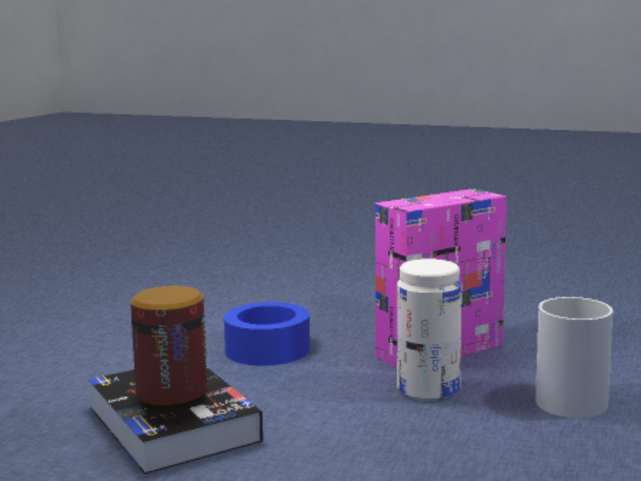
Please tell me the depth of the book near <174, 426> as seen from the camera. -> The book near <174, 426> sits about 92.0 cm away.
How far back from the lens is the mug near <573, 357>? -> About 97.0 cm.
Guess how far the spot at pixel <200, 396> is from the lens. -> I'd estimate 97.7 cm.
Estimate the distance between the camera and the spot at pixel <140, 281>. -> I'd estimate 153.4 cm.
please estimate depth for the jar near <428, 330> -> 101.4 cm or so.
